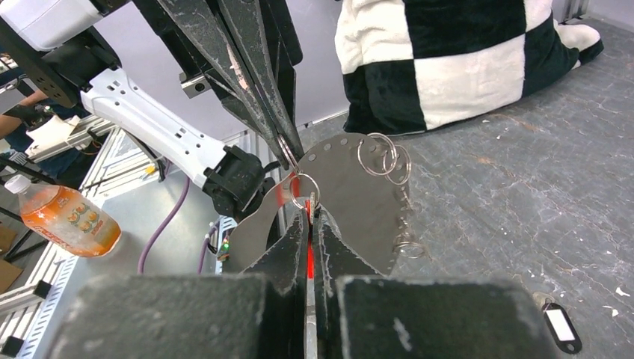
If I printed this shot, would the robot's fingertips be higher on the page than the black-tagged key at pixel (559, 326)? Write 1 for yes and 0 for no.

1

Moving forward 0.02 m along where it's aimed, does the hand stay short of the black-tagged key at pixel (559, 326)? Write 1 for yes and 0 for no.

0

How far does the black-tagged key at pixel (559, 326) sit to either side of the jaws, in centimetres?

right 25.0 cm

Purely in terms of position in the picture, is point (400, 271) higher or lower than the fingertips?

lower

